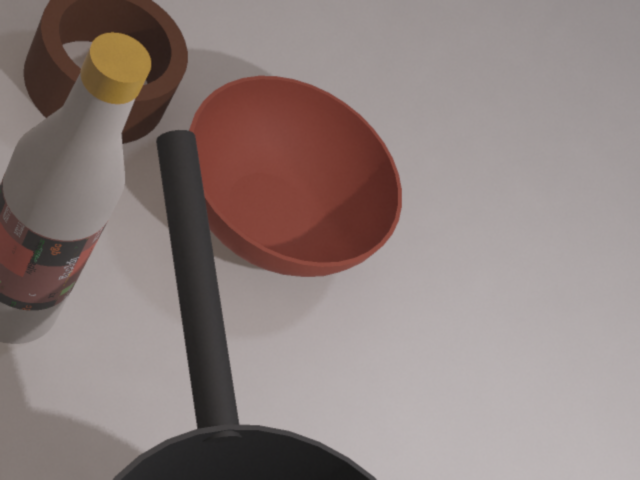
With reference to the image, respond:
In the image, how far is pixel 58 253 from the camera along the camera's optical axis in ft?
2.46

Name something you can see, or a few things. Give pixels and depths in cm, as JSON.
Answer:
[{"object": "bottle", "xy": [65, 188], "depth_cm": 71.1}]

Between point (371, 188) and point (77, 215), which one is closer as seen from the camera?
point (77, 215)

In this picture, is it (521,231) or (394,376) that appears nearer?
(394,376)

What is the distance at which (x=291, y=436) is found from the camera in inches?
28.78

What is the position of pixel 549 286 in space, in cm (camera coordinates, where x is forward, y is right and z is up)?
(102.7, 16.7, -3.4)

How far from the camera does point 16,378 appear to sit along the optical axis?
815 mm

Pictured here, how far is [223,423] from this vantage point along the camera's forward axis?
719 mm

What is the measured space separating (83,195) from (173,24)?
10.44 inches

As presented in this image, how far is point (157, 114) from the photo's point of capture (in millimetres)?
935

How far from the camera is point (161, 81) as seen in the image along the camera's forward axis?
91.8 cm

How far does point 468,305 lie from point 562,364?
7.9 centimetres

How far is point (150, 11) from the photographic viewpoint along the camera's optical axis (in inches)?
37.32

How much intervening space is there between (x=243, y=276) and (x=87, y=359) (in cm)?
12.8

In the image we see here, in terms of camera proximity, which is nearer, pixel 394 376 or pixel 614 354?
pixel 394 376

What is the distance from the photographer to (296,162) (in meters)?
0.98

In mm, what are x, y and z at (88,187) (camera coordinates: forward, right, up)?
(714, -117, 27)

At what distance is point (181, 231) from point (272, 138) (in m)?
0.24
